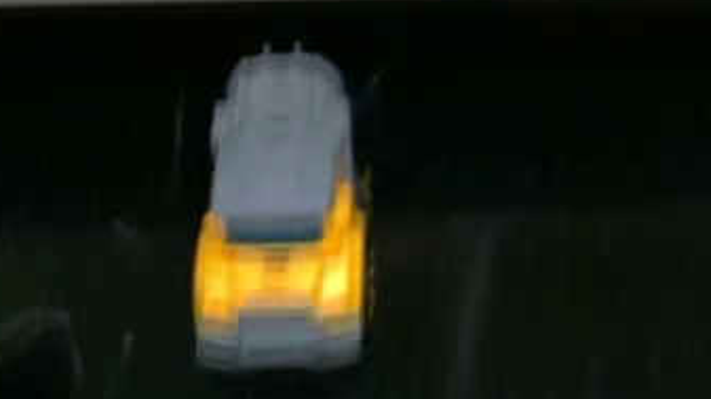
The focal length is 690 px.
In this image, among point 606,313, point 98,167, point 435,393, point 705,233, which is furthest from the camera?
point 98,167

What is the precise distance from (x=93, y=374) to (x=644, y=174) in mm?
251

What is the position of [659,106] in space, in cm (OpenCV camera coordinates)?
(15.8, -4.9, 35.2)

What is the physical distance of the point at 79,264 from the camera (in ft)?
0.933

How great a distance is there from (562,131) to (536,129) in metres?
0.012

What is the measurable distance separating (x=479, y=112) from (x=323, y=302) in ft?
0.533

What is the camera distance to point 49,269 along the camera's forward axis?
0.283 meters

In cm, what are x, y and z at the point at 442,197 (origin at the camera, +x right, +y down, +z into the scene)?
(3.9, -0.1, 30.9)

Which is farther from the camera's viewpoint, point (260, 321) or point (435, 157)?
point (435, 157)

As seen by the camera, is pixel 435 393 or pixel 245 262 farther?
pixel 435 393

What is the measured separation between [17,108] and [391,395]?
245 millimetres

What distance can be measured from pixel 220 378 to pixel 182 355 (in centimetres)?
1.8

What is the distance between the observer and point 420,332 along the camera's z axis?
26.3 centimetres

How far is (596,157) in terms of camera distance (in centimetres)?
32.7

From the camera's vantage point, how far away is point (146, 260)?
0.938ft

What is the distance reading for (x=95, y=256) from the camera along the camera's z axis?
28.7 centimetres

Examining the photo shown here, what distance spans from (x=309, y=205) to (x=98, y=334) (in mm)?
106

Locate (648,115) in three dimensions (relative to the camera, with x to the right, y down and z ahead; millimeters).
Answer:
(151, -44, 348)

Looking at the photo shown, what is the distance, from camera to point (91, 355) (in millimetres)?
256

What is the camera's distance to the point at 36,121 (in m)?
0.346

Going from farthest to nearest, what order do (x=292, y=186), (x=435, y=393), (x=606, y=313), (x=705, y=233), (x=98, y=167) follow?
(x=98, y=167) > (x=705, y=233) > (x=606, y=313) > (x=435, y=393) > (x=292, y=186)

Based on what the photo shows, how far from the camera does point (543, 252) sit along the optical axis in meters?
0.288
